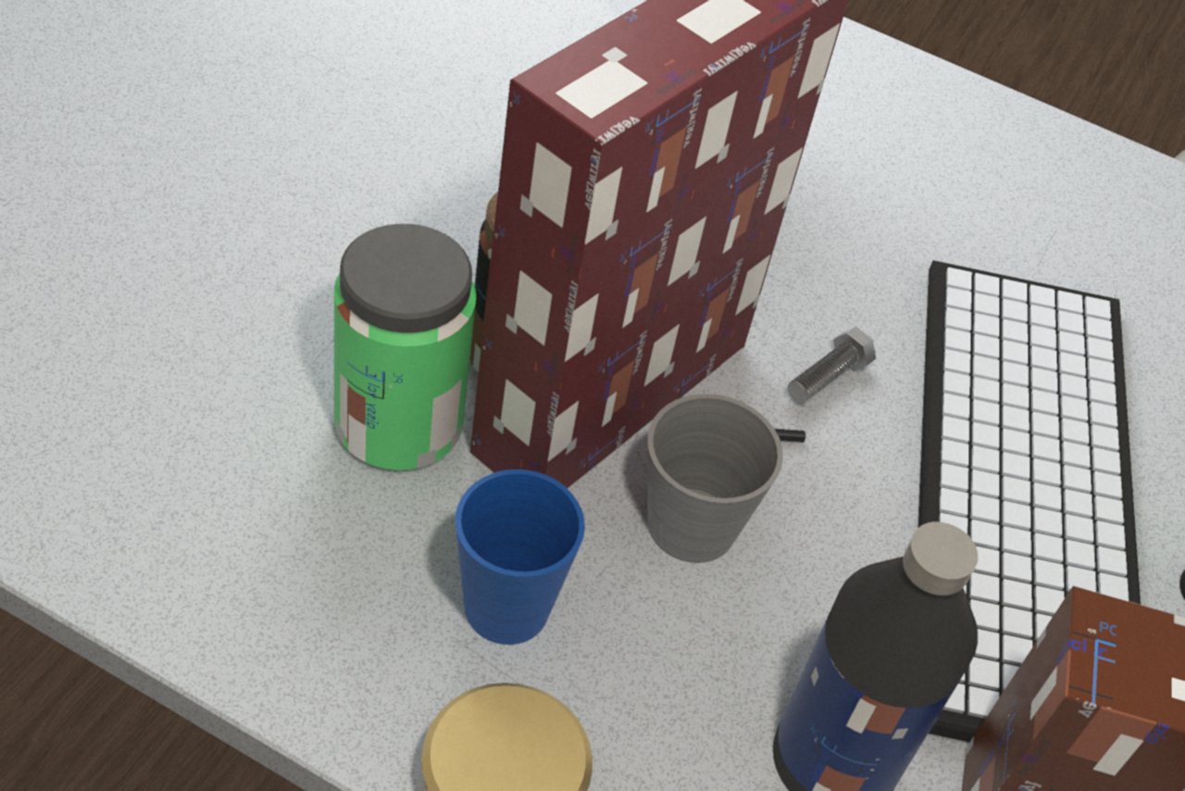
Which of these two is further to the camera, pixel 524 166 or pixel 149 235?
pixel 149 235

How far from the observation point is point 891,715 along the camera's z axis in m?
0.74

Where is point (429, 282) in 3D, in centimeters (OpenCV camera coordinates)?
(-8.7, -6.0, 84.0)

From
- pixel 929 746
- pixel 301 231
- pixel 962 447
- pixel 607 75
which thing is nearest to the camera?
pixel 607 75

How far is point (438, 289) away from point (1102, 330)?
0.47 m

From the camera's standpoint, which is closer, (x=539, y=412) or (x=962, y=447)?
(x=539, y=412)

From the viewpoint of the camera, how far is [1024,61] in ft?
9.28

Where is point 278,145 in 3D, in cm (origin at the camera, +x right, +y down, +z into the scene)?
(-21.6, -17.2, 108.8)

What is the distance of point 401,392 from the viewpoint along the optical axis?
864mm

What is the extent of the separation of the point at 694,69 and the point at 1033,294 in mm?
413

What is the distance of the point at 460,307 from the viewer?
33.13 inches

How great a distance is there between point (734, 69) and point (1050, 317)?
1.276 ft

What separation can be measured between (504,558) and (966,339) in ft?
1.16

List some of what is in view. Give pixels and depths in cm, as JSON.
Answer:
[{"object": "bolt", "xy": [834, 364], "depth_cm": 99.6}, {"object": "box", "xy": [639, 219], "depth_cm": 78.1}]

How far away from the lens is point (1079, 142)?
120.1 centimetres

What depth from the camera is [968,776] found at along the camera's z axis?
830 mm

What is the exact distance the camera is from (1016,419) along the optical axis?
3.247 ft

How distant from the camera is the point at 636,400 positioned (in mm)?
931
